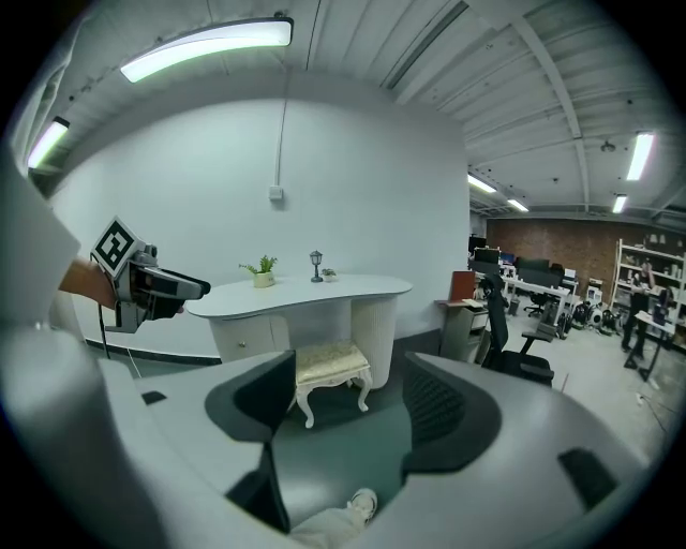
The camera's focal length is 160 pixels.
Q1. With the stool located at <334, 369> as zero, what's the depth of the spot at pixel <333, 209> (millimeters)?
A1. 457 millimeters

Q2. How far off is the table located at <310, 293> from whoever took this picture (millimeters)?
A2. 763 millimeters

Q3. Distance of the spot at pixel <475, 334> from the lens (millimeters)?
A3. 1335 millimeters

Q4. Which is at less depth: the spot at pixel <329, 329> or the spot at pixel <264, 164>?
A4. the spot at pixel <264, 164>

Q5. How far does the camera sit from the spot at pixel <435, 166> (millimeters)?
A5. 1340 millimeters

